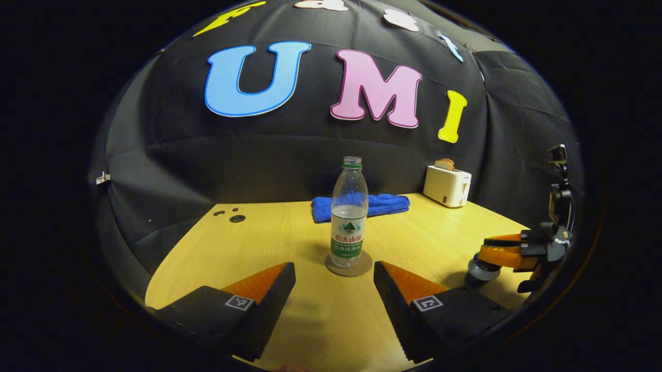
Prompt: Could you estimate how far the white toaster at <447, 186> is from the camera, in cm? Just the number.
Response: 55

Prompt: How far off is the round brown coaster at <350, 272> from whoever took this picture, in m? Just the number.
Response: 0.29

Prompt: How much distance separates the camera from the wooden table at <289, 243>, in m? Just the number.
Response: 0.39

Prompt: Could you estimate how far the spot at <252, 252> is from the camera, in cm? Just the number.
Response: 33

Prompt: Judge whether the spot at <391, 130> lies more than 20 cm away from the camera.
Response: Yes.

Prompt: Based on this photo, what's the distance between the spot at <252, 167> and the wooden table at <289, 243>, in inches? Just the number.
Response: 13

